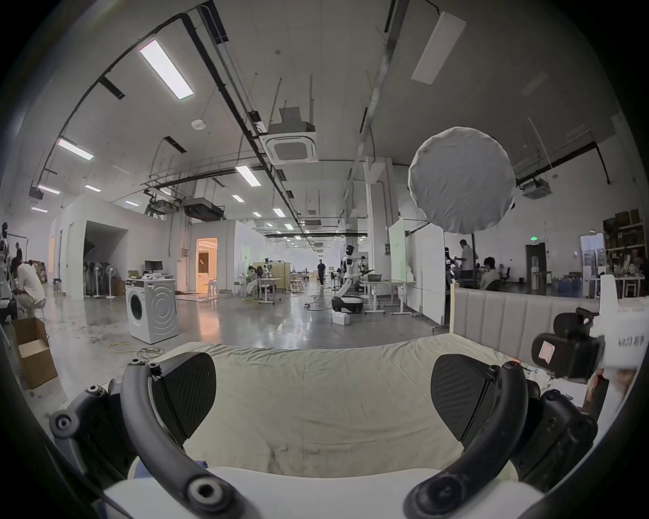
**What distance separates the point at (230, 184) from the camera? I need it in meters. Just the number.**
7.012

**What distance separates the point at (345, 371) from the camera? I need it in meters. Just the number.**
0.854

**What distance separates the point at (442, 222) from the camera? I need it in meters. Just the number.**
1.335

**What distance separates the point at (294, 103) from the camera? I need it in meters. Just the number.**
3.886

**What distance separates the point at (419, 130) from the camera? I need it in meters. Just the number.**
4.524

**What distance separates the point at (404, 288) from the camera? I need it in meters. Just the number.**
4.534

